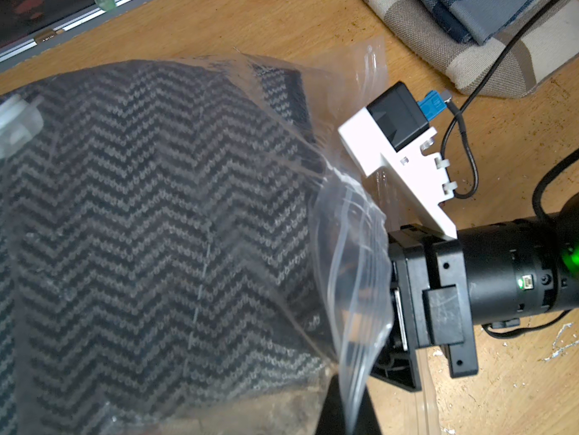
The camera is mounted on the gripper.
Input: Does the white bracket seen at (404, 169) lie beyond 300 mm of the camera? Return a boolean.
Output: false
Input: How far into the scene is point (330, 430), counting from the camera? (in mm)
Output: around 68 mm
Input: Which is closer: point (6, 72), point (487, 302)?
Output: point (487, 302)
